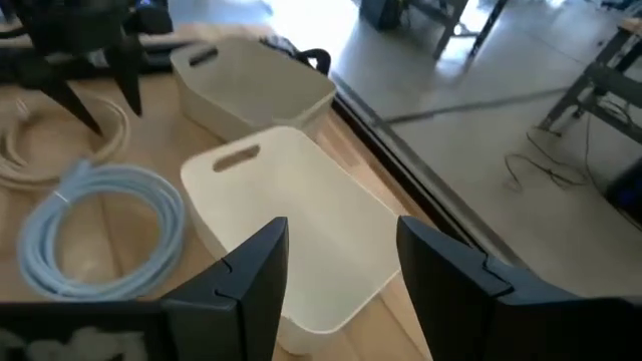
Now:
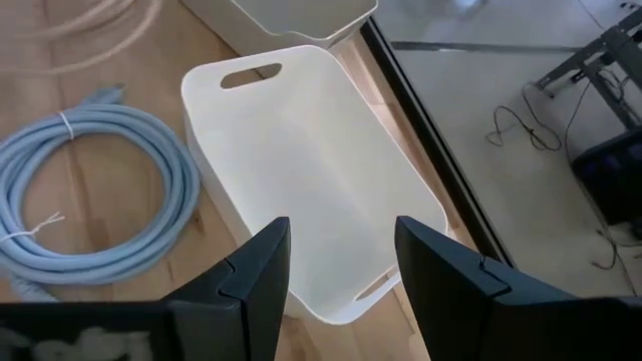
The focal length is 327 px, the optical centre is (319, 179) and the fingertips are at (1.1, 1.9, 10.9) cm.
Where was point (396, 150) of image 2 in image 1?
[371, 199]
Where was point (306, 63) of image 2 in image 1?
[280, 141]
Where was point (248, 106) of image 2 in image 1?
[239, 183]
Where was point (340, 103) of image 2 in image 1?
[314, 166]
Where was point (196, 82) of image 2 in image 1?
[192, 170]
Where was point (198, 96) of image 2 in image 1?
[196, 180]
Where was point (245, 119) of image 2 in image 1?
[238, 194]
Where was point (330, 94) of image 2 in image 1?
[305, 161]
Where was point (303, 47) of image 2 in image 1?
[275, 128]
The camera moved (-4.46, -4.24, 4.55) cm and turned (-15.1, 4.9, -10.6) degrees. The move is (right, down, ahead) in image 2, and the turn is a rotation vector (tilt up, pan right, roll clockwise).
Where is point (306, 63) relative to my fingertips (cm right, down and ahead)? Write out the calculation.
Match in image 1: (280, 141)
Lens distortion: small
Corrected for the turn = (280, 141) rotated by (15.1, -4.9, 10.6) degrees = (264, 38)
Disparity in x = 264 - 306 = -42 px
Pixels from centre = 264 - 319 = -55 px
Depth = (focal length · move right - pixels from centre · move ahead) / disparity = (327 · (-4.46) - (-55) · 4.55) / (-42) = (-1458.42 - (-250.25)) / (-42) = -1208.17 / (-42) = 28.8 cm
Right of the camera = (x - centre x) · depth / focal length = (306 - 319) · 28.8 / 327 = -1.1 cm
Down from the camera = (y - centre y) · depth / focal length = (63 - 179) · 28.8 / 327 = -10.2 cm
Offset = (right, down, depth) - fingertips = (-1.1, -10.2, 28.8) - (1.1, 1.9, 10.9) = (-2.2, -12.1, 17.9) cm
Between the fingers? no
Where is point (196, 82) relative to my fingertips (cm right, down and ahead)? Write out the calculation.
Match in image 1: (192, 170)
Lens distortion: small
Corrected for the turn = (192, 170) rotated by (15.1, -4.9, 10.6) degrees = (163, 50)
Disparity in x = 163 - 196 = -33 px
Pixels from centre = 163 - 319 = -156 px
Depth = (focal length · move right - pixels from centre · move ahead) / disparity = (327 · (-4.46) - (-156) · 4.55) / (-33) = (-1458.42 - (-709.8)) / (-33) = -748.62 / (-33) = 22.7 cm
Right of the camera = (x - centre x) · depth / focal length = (196 - 319) · 22.7 / 327 = -8.5 cm
Down from the camera = (y - centre y) · depth / focal length = (82 - 179) · 22.7 / 327 = -6.7 cm
Offset = (right, down, depth) - fingertips = (-8.5, -6.7, 22.7) - (1.1, 1.9, 10.9) = (-9.6, -8.6, 11.8) cm
Between the fingers? no
